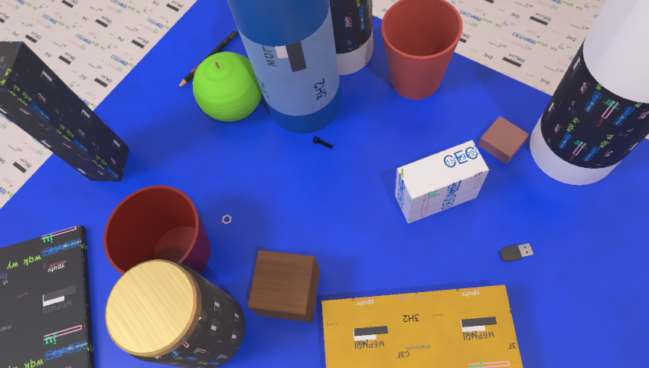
Question: Give me the range from the camera to the cup @ <419, 38>.
Answer: 56.3 centimeters.

Question: By what amount is the box @ <57, 115> deeper than pixel <304, 1>?
Answer: 6.4 centimeters.

Question: Say the depth of the block @ <503, 139>.
Answer: 52.1 centimeters.

Question: how far between the pencil @ <214, 50> and the cup @ <419, 38>
Answer: 25.6 centimeters.

Question: How far does the pencil @ <214, 50> lie from the point of view of this shot?
Answer: 62.4 centimeters.

Question: Of pixel <369, 56> and pixel <157, 327>, which is a longer way from the camera?
Answer: Pixel <369, 56>.

Question: Is pixel <370, 334> nearer to the camera than pixel <274, 225>, or the other way round?
Answer: Pixel <370, 334>.

Question: How far off is pixel <521, 326> from whoever took this picture?
Answer: 46.2 centimeters.

